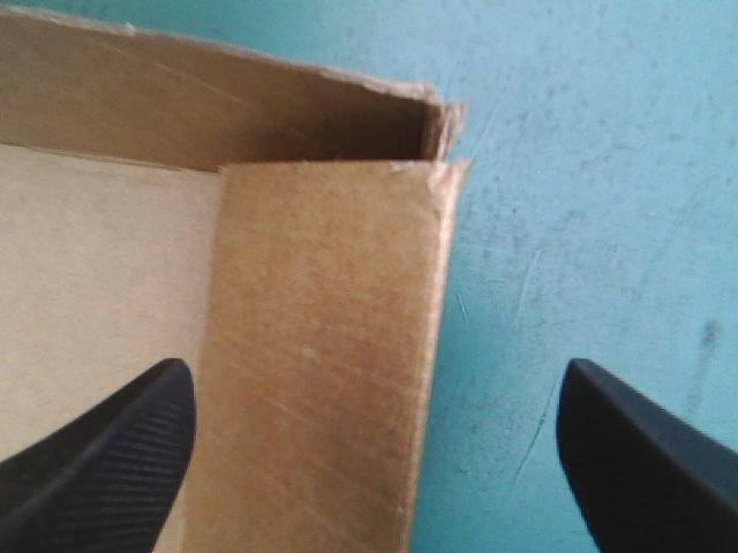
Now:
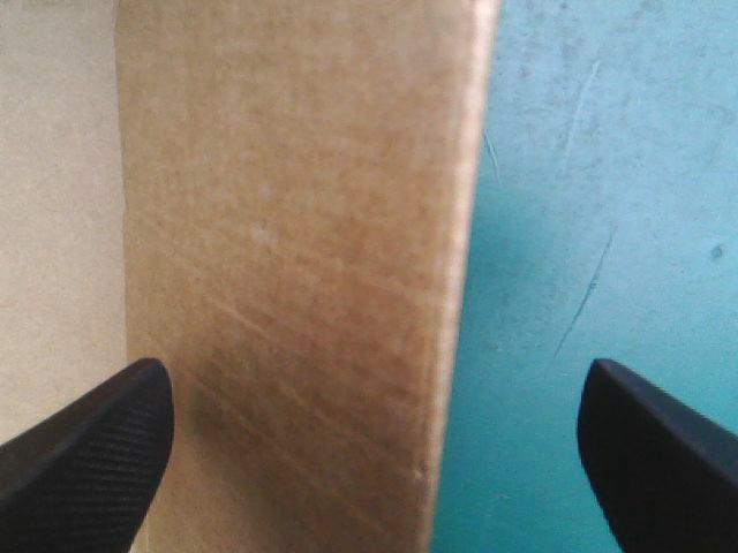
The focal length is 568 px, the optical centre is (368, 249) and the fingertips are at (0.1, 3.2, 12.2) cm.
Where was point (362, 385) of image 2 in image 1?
[368, 451]
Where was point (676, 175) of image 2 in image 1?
[601, 337]
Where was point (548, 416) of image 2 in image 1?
[509, 536]
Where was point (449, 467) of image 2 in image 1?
out of view
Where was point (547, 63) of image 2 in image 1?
[502, 249]
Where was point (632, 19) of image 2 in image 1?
[563, 222]
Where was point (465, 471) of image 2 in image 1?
out of view
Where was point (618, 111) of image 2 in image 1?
[556, 286]
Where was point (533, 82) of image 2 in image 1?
[493, 261]
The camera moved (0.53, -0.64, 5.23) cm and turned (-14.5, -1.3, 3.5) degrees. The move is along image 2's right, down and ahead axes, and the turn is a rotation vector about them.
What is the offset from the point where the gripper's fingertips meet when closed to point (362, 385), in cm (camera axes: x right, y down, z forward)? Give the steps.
Match in image 1: (368, 451)
Lens distortion: small
With the camera's turn undone = (368, 451) rotated by (14.5, 1.3, -3.5) degrees = (388, 299)
Parallax in y = 299 - 385 = -86 px
Pixels from centre = 299 - 249 = 50 px
Depth = (focal length * move down - pixels from centre * move ahead) / parallax = (568 * (-0.64) - 50 * 5.23) / (-86) = (-363.52 - 261.5) / (-86) = -625.02 / (-86) = 7.3 cm
Right of the camera = (x - centre x) * depth / focal length = (362 - 368) * 7.3 / 568 = -0.1 cm
Down from the camera = (y - centre y) * depth / focal length = (385 - 249) * 7.3 / 568 = 1.7 cm
Offset = (right, down, depth) - fingertips = (-0.1, 1.7, 7.3) - (0.1, 3.2, 12.2) = (-0.2, -1.5, -4.9) cm
Would closing now pinch that exact spot? no
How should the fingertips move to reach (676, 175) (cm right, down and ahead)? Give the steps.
Match in image 1: (601, 337)
Lens distortion: small
With the camera's turn undone = (601, 337) rotated by (14.5, 1.3, -3.5) degrees = (616, 178)
Parallax in x = 616 - 676 = -60 px
Pixels from centre = 616 - 368 = 248 px
Depth = (focal length * move right - pixels from centre * move ahead) / parallax = (568 * 0.53 - 248 * 5.23) / (-60) = (301.04 - 1297.04) / (-60) = -996 / (-60) = 16.6 cm
Right of the camera = (x - centre x) * depth / focal length = (676 - 368) * 16.6 / 568 = 9.0 cm
Down from the camera = (y - centre y) * depth / focal length = (175 - 249) * 16.6 / 568 = -2.2 cm
Offset = (right, down, depth) - fingertips = (9.0, -2.2, 16.6) - (0.1, 3.2, 12.2) = (8.9, -5.4, 4.4) cm
Would closing now pinch that exact spot? no
